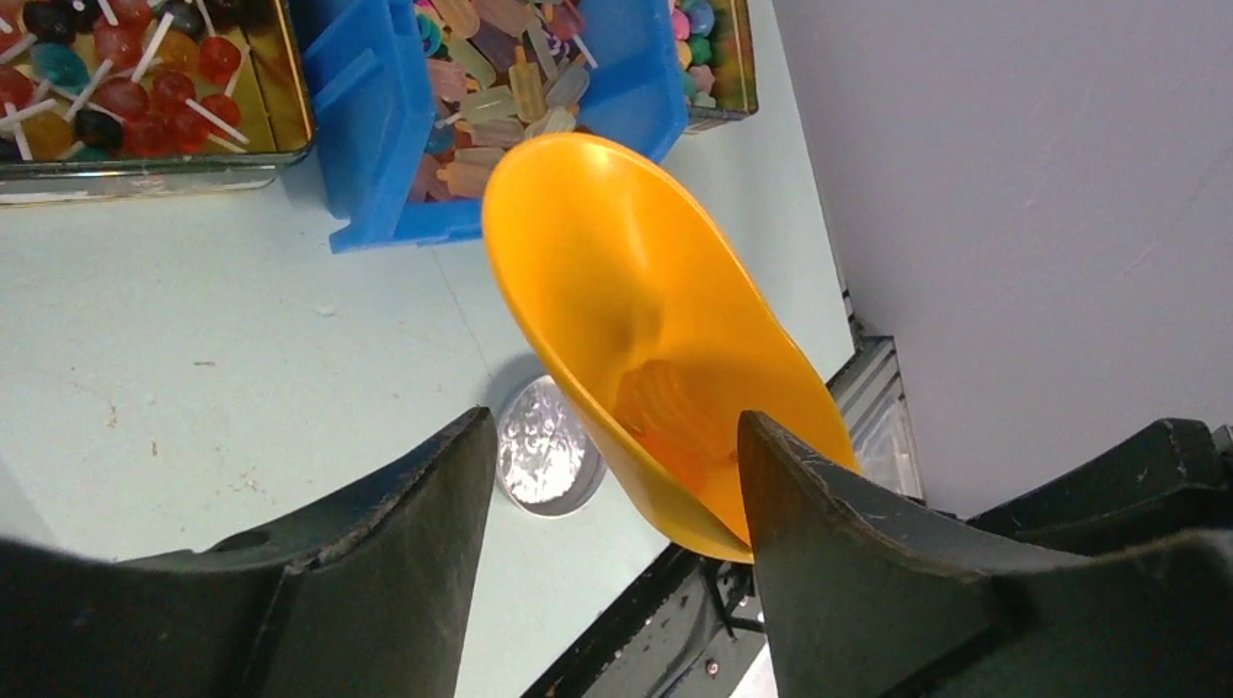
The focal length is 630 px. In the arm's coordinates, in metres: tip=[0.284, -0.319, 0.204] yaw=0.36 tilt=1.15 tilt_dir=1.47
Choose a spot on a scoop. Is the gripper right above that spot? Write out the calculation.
Scoop: pixel (660, 342)
Spot straight below the gripper: (316, 414)
Error right in the image ≈ 0.023 m
Error up in the image ≈ 0.022 m
Image right, in the arm's axes = (cos(yaw), sin(yaw)) = (cos(0.36), sin(0.36)) = (0.936, 0.352)
Image up, in the arm's axes = (-sin(yaw), cos(yaw)) = (-0.352, 0.936)
Move = error right × image right + error up × image up = 0.023 × (0.936, 0.352) + 0.022 × (-0.352, 0.936) = (0.014, 0.029) m
Target = tip + move = (0.284, -0.319) + (0.014, 0.029) = (0.298, -0.290) m
Distance to move = √(0.014² + 0.029²) = 0.032 m
Lined up (within 0.02 m)? 0.032 ≥ 0.02, so no
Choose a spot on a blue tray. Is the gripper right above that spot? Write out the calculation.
Blue tray: pixel (365, 71)
Spot straight below the gripper: (316, 414)
Error right in the image ≈ -0.019 m (as if seen from straight overhead; perspective puts the point's pixel right of the landing spot)
Error up in the image ≈ 0.123 m
Image right, in the arm's axes = (cos(yaw), sin(yaw)) = (cos(0.36), sin(0.36)) = (0.936, 0.352)
Image up, in the arm's axes = (-sin(yaw), cos(yaw)) = (-0.352, 0.936)
Move = error right × image right + error up × image up = -0.019 × (0.936, 0.352) + 0.123 × (-0.352, 0.936) = (-0.061, 0.108) m
Target = tip + move = (0.284, -0.319) + (-0.061, 0.108) = (0.223, -0.211) m
Distance to move = √((-0.061)² + 0.108²) = 0.124 m
Lined up (within 0.02 m)? 0.124 ≥ 0.02, so no
